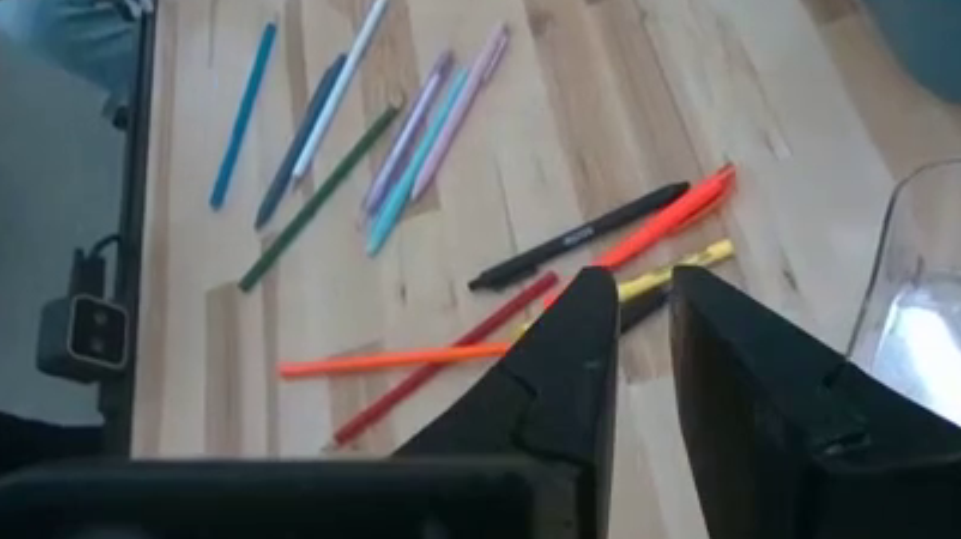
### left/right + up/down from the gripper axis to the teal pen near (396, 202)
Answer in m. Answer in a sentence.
Go 0.122 m left and 0.150 m down.

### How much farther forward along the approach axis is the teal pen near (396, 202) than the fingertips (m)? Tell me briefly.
Around 0.374 m forward.

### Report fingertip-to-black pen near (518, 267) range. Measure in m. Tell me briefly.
roughly 0.361 m

